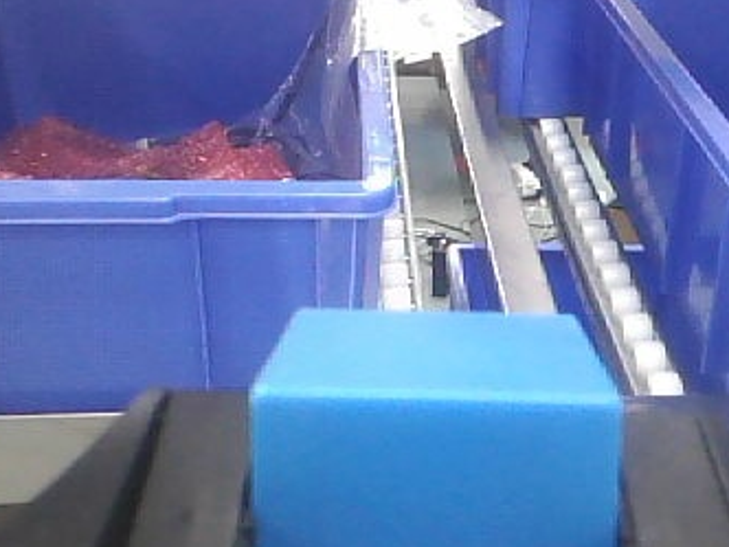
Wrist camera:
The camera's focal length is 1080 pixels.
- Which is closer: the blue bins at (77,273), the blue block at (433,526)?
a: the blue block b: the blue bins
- a
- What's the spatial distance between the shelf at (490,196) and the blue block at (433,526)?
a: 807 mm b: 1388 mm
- a
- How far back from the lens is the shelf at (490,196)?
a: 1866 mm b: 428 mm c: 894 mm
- c
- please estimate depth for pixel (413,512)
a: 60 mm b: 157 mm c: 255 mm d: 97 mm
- d
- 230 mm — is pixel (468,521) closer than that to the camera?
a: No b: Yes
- b
